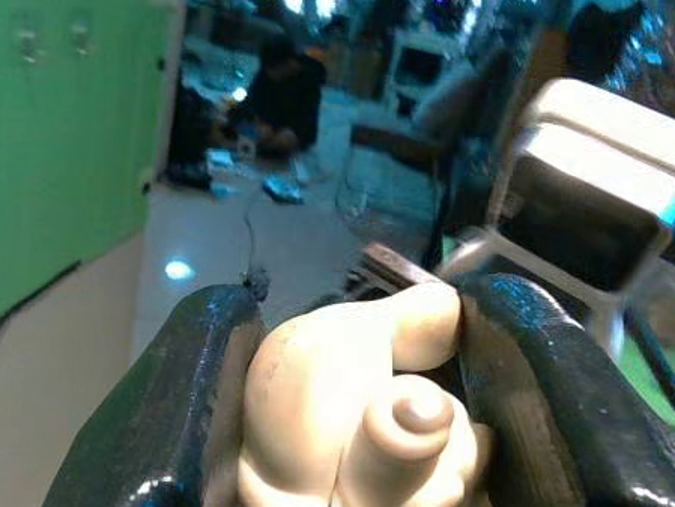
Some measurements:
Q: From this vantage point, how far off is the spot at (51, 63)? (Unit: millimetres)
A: approximately 594 mm
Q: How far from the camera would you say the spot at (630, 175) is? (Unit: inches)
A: approximately 5.9 in
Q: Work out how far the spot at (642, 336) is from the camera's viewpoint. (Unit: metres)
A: approximately 0.202 m
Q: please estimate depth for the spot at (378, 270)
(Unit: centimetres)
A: approximately 19.1 cm
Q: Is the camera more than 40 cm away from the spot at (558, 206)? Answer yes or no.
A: no
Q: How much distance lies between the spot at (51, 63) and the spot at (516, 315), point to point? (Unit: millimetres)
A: approximately 629 mm
